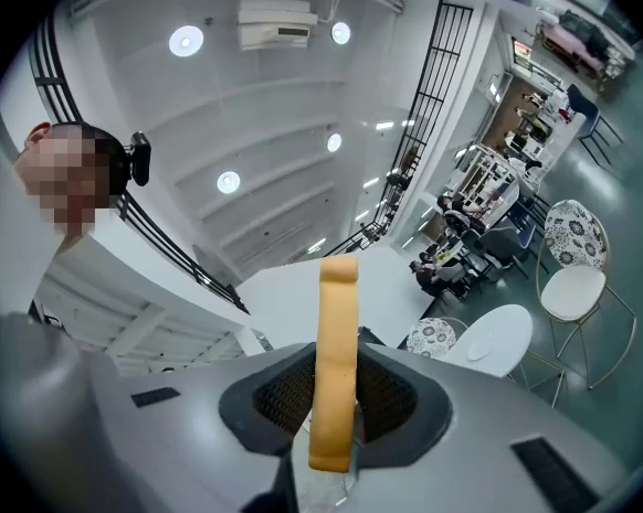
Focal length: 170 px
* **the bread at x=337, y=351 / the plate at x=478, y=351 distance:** 0.92 m
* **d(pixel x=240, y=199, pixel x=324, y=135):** 3.33 m
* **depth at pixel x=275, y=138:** 3.99 m
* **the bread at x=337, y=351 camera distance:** 0.09 m
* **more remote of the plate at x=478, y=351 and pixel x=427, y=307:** pixel x=427, y=307
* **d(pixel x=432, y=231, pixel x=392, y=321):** 5.63 m
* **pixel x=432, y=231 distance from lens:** 6.71 m
